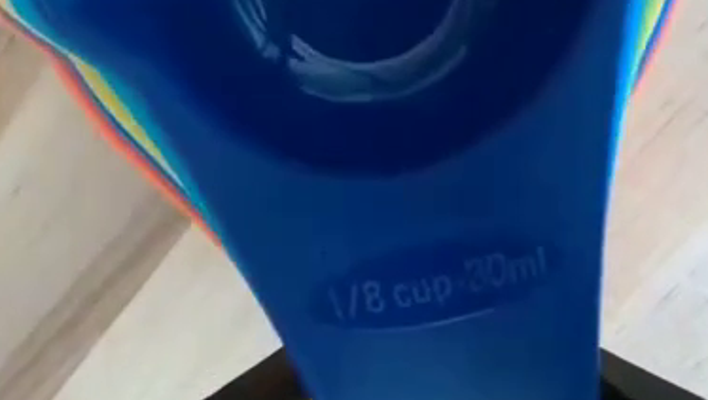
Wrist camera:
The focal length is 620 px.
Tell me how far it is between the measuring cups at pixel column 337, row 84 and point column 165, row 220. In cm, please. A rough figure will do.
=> Close to 9 cm.
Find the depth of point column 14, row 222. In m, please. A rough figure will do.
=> The depth is 0.14 m.
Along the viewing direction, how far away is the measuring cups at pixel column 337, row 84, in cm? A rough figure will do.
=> It's roughly 6 cm from the lens.
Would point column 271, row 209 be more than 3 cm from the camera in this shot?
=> yes
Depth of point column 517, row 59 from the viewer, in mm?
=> Close to 62 mm.
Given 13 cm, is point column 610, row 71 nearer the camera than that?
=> yes
